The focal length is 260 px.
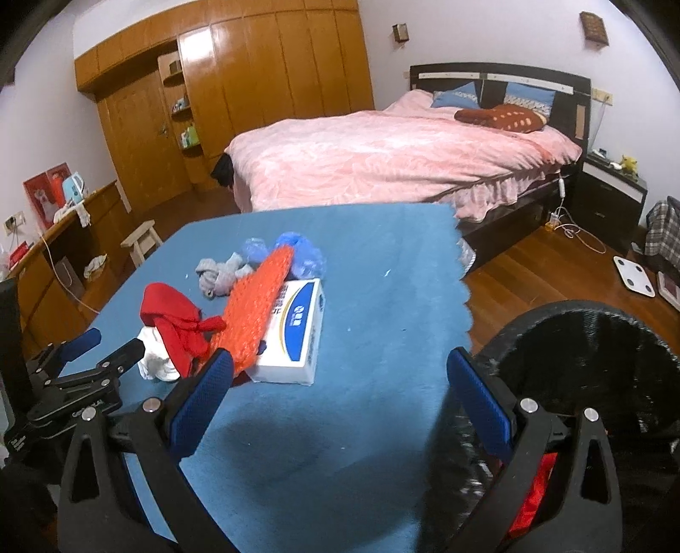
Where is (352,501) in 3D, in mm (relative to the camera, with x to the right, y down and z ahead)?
(7, 148, 127)

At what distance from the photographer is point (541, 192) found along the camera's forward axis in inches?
38.81

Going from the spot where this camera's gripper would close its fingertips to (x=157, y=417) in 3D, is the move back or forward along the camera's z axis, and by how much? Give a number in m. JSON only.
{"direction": "back", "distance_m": 0.073}

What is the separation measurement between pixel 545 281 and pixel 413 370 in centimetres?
106.8

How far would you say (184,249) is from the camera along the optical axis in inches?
17.59

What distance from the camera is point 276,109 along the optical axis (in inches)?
99.91

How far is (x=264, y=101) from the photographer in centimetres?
241.8

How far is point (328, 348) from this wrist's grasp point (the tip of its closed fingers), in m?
0.110

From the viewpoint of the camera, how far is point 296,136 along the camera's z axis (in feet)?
3.656

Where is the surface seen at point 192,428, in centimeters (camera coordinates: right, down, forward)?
(-5.0, 5.0, 6.6)

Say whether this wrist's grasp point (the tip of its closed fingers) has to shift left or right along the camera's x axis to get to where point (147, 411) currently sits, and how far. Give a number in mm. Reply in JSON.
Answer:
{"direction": "left", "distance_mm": 61}

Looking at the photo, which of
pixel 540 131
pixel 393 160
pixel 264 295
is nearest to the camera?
pixel 264 295

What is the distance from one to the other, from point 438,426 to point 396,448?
35mm

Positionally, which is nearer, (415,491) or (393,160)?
(415,491)

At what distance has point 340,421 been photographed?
6.98 inches

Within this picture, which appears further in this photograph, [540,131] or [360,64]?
[360,64]

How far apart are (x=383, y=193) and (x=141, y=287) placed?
1.926 feet

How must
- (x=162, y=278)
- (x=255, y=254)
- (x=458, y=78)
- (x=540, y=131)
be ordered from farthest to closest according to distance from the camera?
(x=458, y=78)
(x=540, y=131)
(x=162, y=278)
(x=255, y=254)

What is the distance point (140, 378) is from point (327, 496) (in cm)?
24.5

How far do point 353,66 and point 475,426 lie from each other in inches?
148.17

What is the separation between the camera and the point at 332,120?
1578 millimetres

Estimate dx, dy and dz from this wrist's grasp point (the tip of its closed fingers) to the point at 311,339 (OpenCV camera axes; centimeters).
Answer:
(-2.7, 1.5, 8.8)

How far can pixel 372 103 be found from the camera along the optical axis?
9.795ft

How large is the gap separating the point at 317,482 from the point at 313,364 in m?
0.100

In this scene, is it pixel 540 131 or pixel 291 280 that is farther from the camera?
pixel 540 131

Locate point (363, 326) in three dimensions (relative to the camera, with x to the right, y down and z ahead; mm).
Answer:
(22, 45, 249)

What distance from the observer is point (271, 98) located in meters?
2.427
